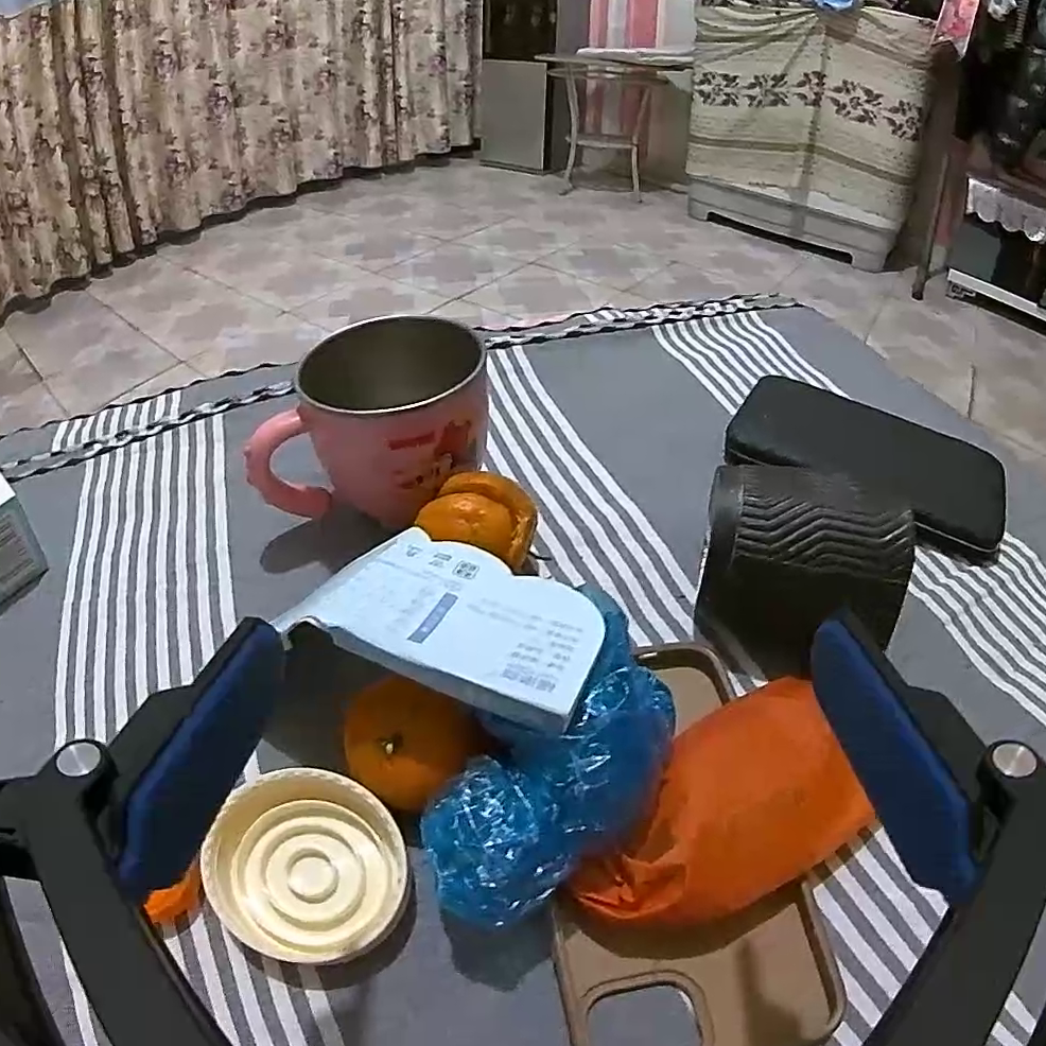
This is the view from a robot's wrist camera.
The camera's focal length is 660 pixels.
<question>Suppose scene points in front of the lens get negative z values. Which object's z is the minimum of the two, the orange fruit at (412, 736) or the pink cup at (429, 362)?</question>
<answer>The pink cup</answer>
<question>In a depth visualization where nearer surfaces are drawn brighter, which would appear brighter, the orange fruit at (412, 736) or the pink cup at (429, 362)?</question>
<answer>The orange fruit</answer>
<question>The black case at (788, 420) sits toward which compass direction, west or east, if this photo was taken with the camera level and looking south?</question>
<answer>West</answer>
